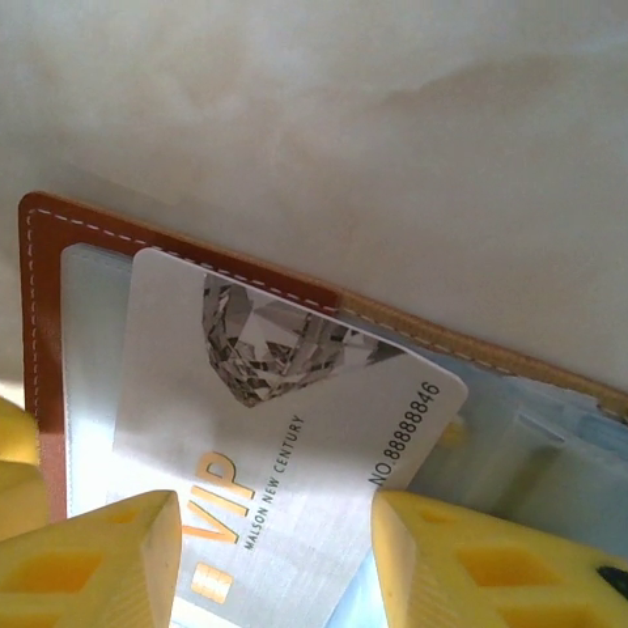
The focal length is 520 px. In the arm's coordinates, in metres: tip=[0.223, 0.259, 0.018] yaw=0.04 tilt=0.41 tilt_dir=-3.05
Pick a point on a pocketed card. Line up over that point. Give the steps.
Pocketed card: pixel (268, 411)
Going straight down, the gripper lands at: (288, 497)
Error right in the picture ≈ -0.004 m
Error up in the picture ≈ 0.019 m
Picture right, in the arm's axes = (cos(yaw), sin(yaw)) = (cos(0.04), sin(0.04)) = (0.999, 0.040)
Picture up, in the arm's axes = (-sin(yaw), cos(yaw)) = (-0.040, 0.999)
Move = error right · picture right + error up · picture up = -0.004 · (0.999, 0.040) + 0.019 · (-0.040, 0.999) = (-0.005, 0.019) m
New position = tip + move = (0.223, 0.259) + (-0.005, 0.019) = (0.218, 0.278) m
Distance to move = √((-0.005)² + 0.019²) = 0.01965 m
Lined up before the move (within 0.02 m)? 0.01965 < 0.02, so yes
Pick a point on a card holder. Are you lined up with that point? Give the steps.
Card holder: pixel (554, 452)
Going straight down, the gripper lands at: (288, 497)
Error right in the picture ≈ 0.041 m
Error up in the picture ≈ 0.021 m
Picture right, in the arm's axes = (cos(yaw), sin(yaw)) = (cos(0.04), sin(0.04)) = (0.999, 0.040)
Picture up, in the arm's axes = (-sin(yaw), cos(yaw)) = (-0.040, 0.999)
Move = error right · picture right + error up · picture up = 0.041 · (0.999, 0.040) + 0.021 · (-0.040, 0.999) = (0.040, 0.023) m
New position = tip + move = (0.223, 0.259) + (0.040, 0.023) = (0.263, 0.282) m
Distance to move = √(0.040² + 0.023²) = 0.046 m
Lined up (within 0.02 m)? 0.046 ≥ 0.02, so no
